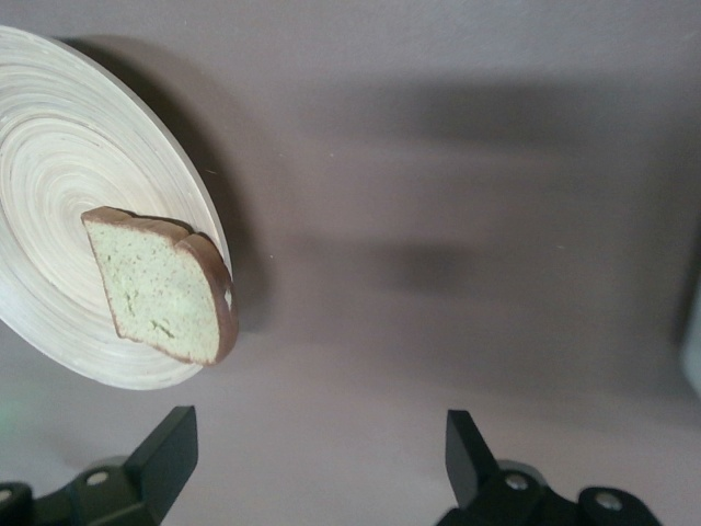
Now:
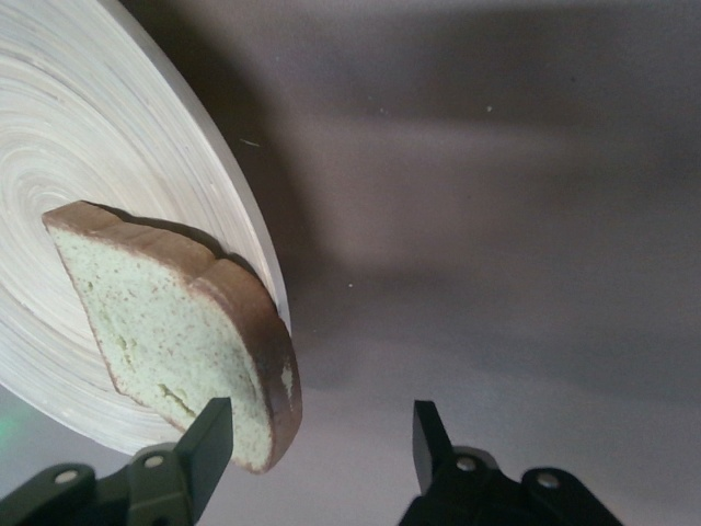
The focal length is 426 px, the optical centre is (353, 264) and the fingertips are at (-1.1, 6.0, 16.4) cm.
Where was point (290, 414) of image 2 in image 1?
[230, 322]
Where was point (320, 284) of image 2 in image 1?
[253, 256]
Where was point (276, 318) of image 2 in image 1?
[222, 264]
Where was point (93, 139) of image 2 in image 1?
[118, 168]
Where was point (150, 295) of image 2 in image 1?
[151, 256]
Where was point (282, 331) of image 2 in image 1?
[225, 271]
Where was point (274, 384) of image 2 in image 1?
[220, 298]
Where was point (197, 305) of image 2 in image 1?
[179, 257]
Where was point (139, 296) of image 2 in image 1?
[143, 258]
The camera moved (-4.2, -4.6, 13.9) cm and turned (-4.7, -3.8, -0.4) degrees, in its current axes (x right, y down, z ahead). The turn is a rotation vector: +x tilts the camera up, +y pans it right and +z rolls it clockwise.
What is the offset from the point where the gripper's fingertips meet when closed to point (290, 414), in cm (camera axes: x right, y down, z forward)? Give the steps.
Match in image 1: (230, 322)
Lens distortion: small
Corrected for the turn = (230, 322) rotated by (4.7, 3.8, 0.4) degrees = (261, 285)
Disparity in y = 285 - 414 = -129 px
Pixels from centre = 285 - 264 = 21 px
Depth = (focal length * move down - pixels from centre * move ahead) / disparity = (426 * (-4.6) - 21 * 13.9) / (-129) = (-1959.6 - 291.9) / (-129) = -2251.5 / (-129) = 17.5 cm
Right of the camera = (x - centre x) * depth / focal length = (290 - 353) * 17.5 / 426 = -2.6 cm
Down from the camera = (y - centre y) * depth / focal length = (414 - 264) * 17.5 / 426 = 6.2 cm
From the fingertips = (right, down, depth) - fingertips = (-2.6, 6.2, 17.5) - (-1.1, 6.0, 16.4) = (-1.5, 0.2, 1.1) cm
Would the fingertips close on that exact spot? maybe
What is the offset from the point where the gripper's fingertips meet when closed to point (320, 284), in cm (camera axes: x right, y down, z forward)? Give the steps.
Match in image 1: (253, 256)
Lens distortion: small
Corrected for the turn = (253, 256) rotated by (4.7, 3.8, 0.4) degrees = (282, 221)
Disparity in y = 221 - 284 = -63 px
Pixels from centre = 221 - 264 = -43 px
Depth = (focal length * move down - pixels from centre * move ahead) / disparity = (426 * (-4.6) - (-43) * 13.9) / (-63) = (-1959.6 - (-597.7)) / (-63) = -1361.9 / (-63) = 21.6 cm
Right of the camera = (x - centre x) * depth / focal length = (320 - 353) * 21.6 / 426 = -1.7 cm
Down from the camera = (y - centre y) * depth / focal length = (284 - 264) * 21.6 / 426 = 1.0 cm
From the fingertips = (right, down, depth) - fingertips = (-1.7, 1.0, 21.6) - (-1.1, 6.0, 16.4) = (-0.6, -5.0, 5.2) cm
Would the fingertips close on that exact spot? no
